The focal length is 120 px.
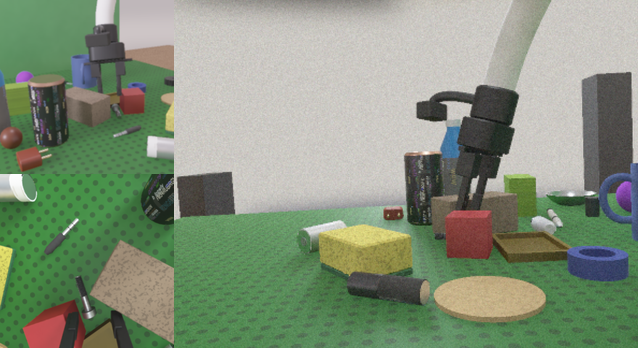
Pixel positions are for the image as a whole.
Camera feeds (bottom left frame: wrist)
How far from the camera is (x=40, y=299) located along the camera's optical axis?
17.8cm

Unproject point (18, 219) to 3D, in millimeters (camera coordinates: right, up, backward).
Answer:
(-100, 61, -182)

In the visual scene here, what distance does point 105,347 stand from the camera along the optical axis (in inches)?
6.32

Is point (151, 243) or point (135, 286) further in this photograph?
point (151, 243)

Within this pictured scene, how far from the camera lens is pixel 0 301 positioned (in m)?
0.177

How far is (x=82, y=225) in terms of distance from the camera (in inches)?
6.59

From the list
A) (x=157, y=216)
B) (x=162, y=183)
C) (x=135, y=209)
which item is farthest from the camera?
(x=135, y=209)

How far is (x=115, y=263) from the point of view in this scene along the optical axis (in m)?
0.108

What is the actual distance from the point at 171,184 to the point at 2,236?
218 millimetres

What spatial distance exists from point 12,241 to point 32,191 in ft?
0.253

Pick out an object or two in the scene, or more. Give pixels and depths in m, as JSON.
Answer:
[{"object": "box", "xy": [155, 296], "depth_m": 0.103}, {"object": "battery", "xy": [7, 187], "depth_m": 0.150}, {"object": "bolt", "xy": [86, 303], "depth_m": 0.153}, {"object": "block", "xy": [53, 327], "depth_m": 0.125}, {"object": "plug", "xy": [60, 238], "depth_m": 0.162}]

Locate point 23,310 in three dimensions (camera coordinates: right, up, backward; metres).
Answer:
(-0.094, -0.074, -0.182)

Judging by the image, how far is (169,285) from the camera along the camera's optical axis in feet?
0.331

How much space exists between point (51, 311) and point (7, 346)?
105 mm

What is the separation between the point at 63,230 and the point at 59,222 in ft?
0.044

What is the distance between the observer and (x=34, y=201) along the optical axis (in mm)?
178

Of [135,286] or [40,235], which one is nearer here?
[135,286]

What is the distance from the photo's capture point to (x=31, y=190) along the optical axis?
0.164 m
